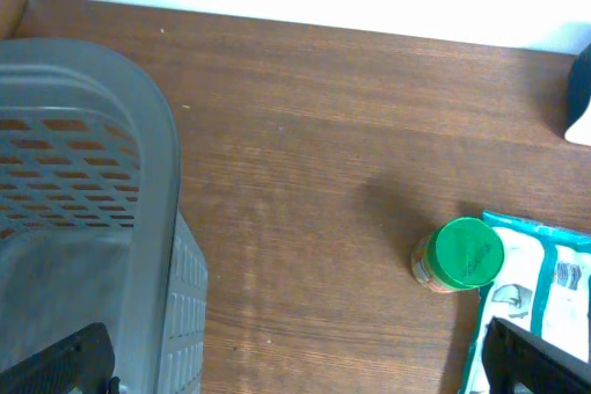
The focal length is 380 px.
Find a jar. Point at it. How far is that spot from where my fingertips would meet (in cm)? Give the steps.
Where the fingertips would meet: at (296, 342), depth ≈ 9.5 cm
Jar: at (459, 254), depth ≈ 35.4 cm
Forward = object depth - fingertip depth = 35.4 - 9.5 = 25.9 cm
Right of the fingertips ≈ 15.1 cm
Down from the fingertips ≈ 0.9 cm
Total distance = sqrt(forward^2 + right^2 + down^2) = sqrt(25.9^2 + 15.1^2 + 0.9^2) = 30.0 cm
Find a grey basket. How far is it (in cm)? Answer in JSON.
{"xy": [63, 248], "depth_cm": 41.4}
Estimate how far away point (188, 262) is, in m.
0.29
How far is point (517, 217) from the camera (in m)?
0.45
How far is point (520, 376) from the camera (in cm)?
8.0
